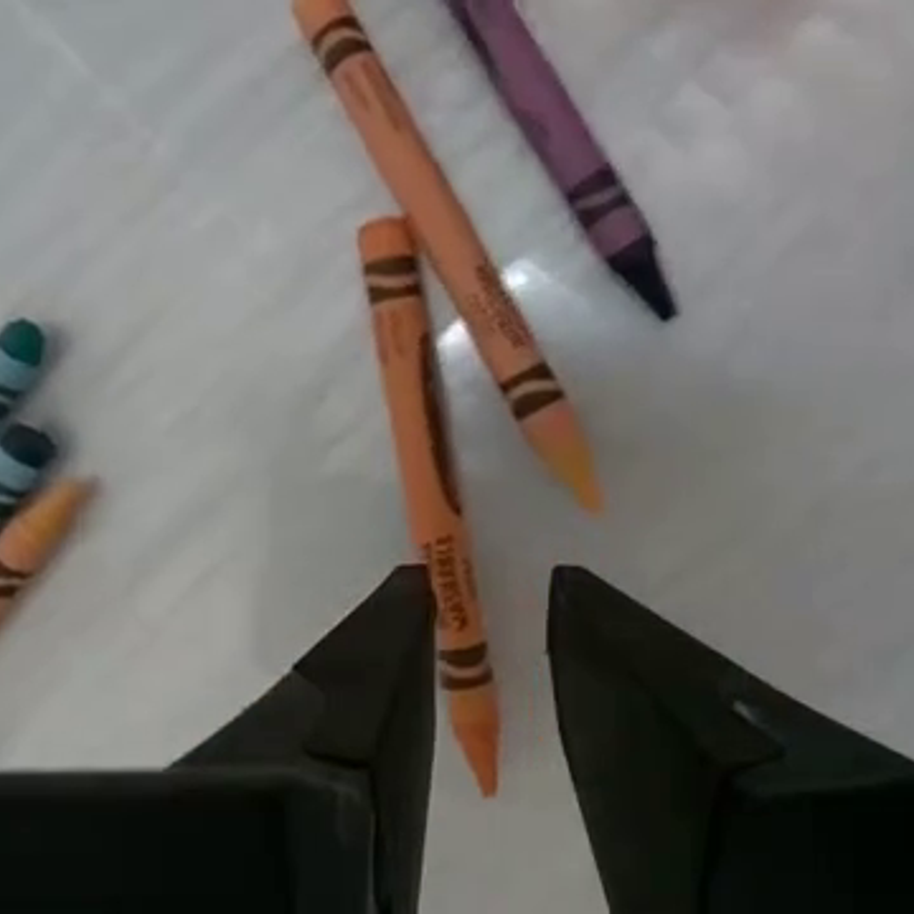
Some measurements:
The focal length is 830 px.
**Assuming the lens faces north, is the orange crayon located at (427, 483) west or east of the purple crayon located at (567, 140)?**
west

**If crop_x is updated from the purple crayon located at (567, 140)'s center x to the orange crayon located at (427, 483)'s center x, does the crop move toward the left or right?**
left

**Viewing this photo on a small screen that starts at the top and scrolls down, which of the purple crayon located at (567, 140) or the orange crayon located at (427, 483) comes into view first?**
the purple crayon

